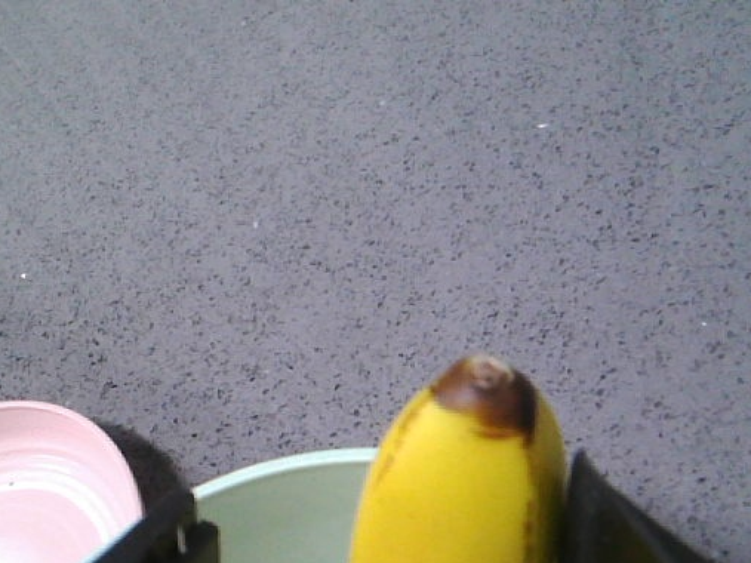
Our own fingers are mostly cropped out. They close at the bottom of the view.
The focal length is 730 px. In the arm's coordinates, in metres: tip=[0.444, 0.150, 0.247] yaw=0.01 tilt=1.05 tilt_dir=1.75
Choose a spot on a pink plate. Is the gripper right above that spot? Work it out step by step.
Pink plate: at (17, 489)
Spot straight below the gripper: (389, 538)
Gap right in the picture ≈ -0.204 m
Gap up in the picture ≈ 0.102 m
Picture right, in the arm's axes = (cos(yaw), sin(yaw)) = (cos(0.01), sin(0.01)) = (1.000, 0.010)
Picture up, in the arm's axes = (-sin(yaw), cos(yaw)) = (-0.010, 1.000)
Move = gap right × picture right + gap up × picture up = -0.204 × (1.000, 0.010) + 0.102 × (-0.010, 1.000) = (-0.205, 0.100) m
New position = tip + move = (0.444, 0.150) + (-0.205, 0.100) = (0.239, 0.250) m
Distance to move = √((-0.205)² + 0.100²) = 0.228 m
Lined up (within 0.02 m)? 0.228 ≥ 0.02, so no
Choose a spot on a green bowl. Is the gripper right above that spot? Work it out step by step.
Green bowl: at (283, 511)
Spot straight below the gripper: (389, 538)
Gap right in the picture ≈ -0.042 m
Gap up in the picture ≈ 0.033 m
Picture right, in the arm's axes = (cos(yaw), sin(yaw)) = (cos(0.01), sin(0.01)) = (1.000, 0.010)
Picture up, in the arm's axes = (-sin(yaw), cos(yaw)) = (-0.010, 1.000)
Move = gap right × picture right + gap up × picture up = -0.042 × (1.000, 0.010) + 0.033 × (-0.010, 1.000) = (-0.042, 0.033) m
New position = tip + move = (0.444, 0.150) + (-0.042, 0.033) = (0.402, 0.183) m
Distance to move = √((-0.042)² + 0.033²) = 0.053 m
Lined up (within 0.02 m)? 0.053 ≥ 0.02, so no
